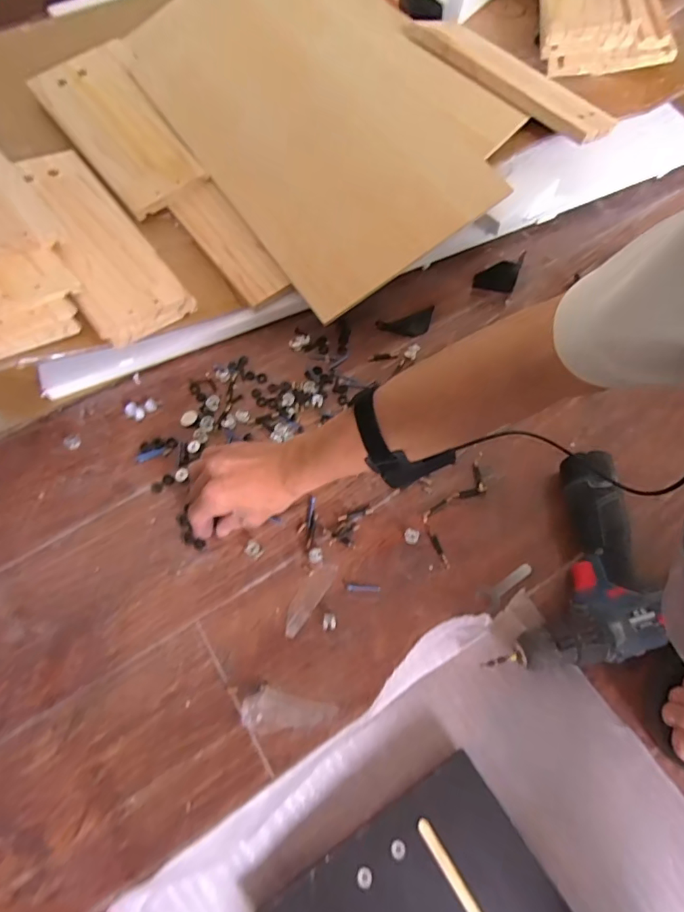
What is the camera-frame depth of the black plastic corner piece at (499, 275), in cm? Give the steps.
Edges: (472, 278), (517, 278)
Actual size parallel to the image plane ≈ 6.1 cm
Size in pixels = 517 − 472 = 45 px
Focal length ≈ 490 px
Distance = focal length × actual size / size in pixels = 490 × 6.1 / 45 = 66.4 cm
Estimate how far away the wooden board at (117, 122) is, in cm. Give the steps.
Edges: (59, 64), (164, 208)
Actual size parallel to the image plane ≈ 25.0 cm
Size in pixels = √((164 − 59)² + (208 − 64)²) = 178 px
Distance = focal length × actual size / size in pixels = 490 × 25.0 / 178 = 68.8 cm
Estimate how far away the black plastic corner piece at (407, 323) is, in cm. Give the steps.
Edges: (375, 325), (434, 308)
Actual size parallel to the image plane ≈ 8.2 cm
Size in pixels = √((434 − 375)² + (325 − 308)²) = 61 px
Distance = focal length × actual size / size in pixels = 490 × 8.2 / 61 = 65.9 cm
